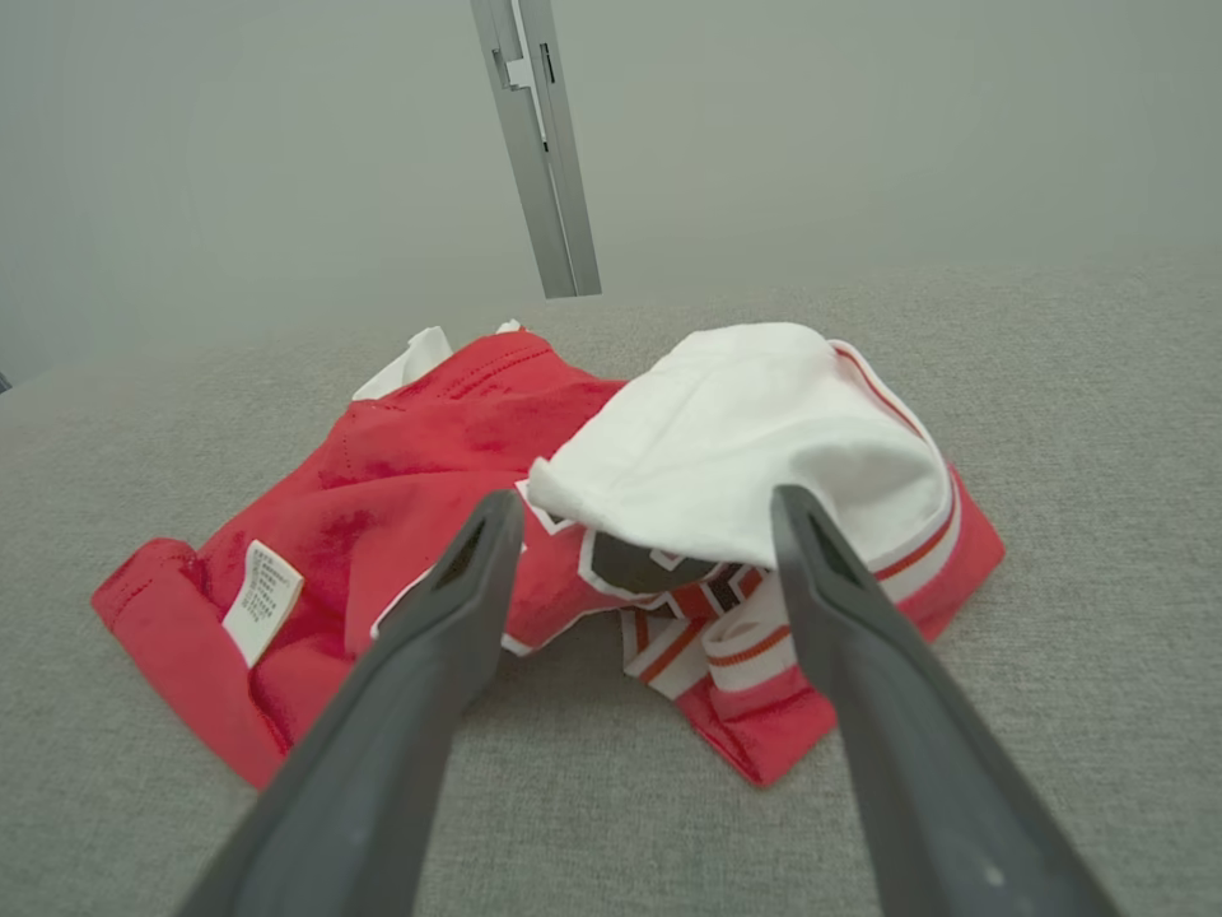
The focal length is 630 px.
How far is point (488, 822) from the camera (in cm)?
16.4
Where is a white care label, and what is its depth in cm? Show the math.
Pixel: (270, 590)
Endpoints: (244, 656), (278, 557)
Span in the image = √((278 - 244)² + (656 - 557)²) = 105 px
Actual span ≈ 3.2 cm
Distance from the camera = focal length × actual span / span in the image = 630 × 3.2 / 105 = 19.2 cm
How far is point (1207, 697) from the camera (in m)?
0.159
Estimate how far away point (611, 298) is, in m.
0.422
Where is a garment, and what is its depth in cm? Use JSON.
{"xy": [434, 443], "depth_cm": 20.4}
